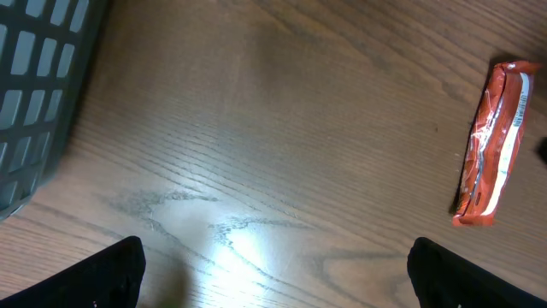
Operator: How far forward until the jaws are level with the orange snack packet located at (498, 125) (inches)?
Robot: 7.8 in
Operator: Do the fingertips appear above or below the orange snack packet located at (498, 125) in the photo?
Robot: below
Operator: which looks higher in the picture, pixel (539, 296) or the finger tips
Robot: the finger tips
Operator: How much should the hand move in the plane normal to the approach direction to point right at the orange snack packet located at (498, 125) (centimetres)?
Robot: 23.1 cm right; 2.5 cm down
